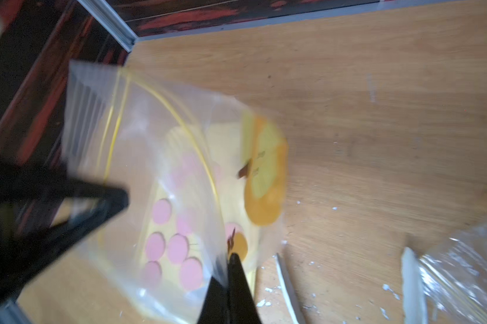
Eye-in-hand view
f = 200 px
Estimate the left/right move needed to align the gripper with the cookies. Report lengths in centimetres. 7.8 centimeters left.
Would a 40 centimeters advance of the TCP along its approach vector fall short of the cookies? No.
